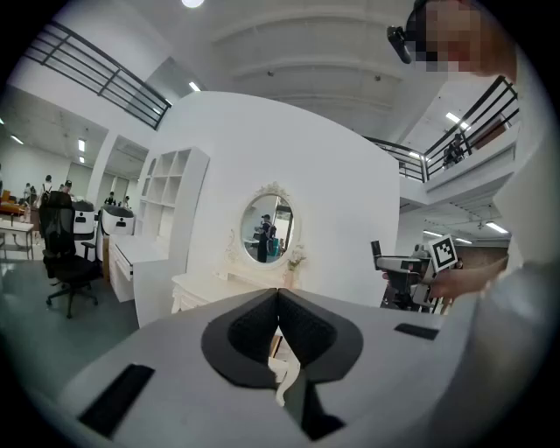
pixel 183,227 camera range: 118.0 cm
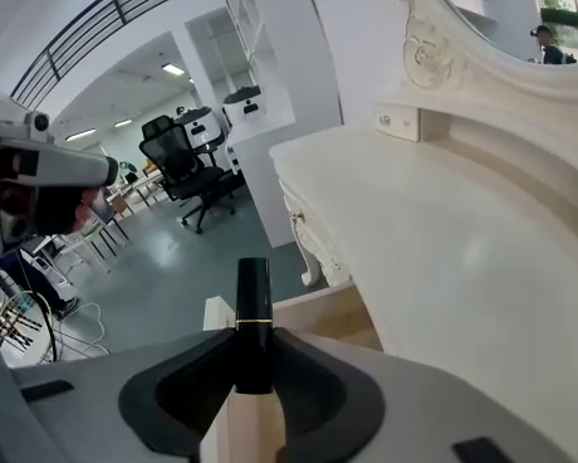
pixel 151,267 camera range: 156.3 cm
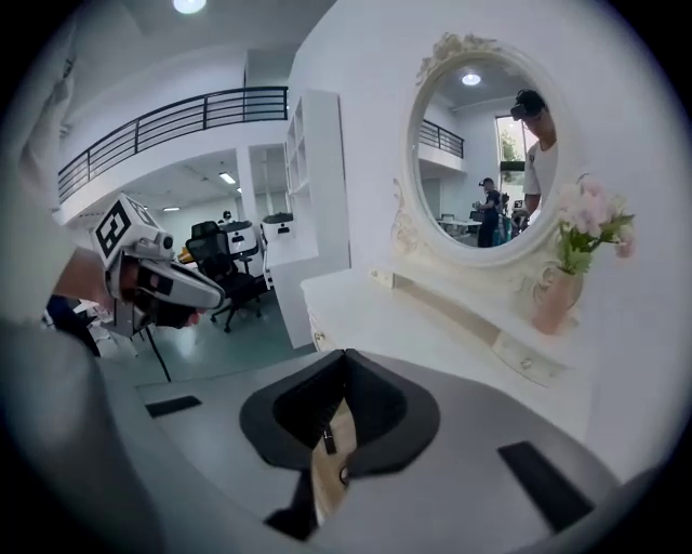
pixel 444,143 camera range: 40.3 cm
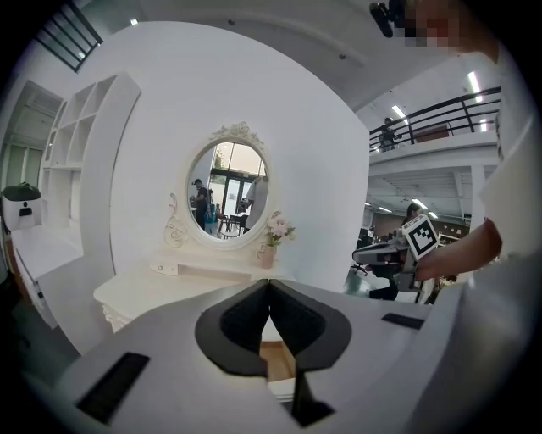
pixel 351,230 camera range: 91.5 cm
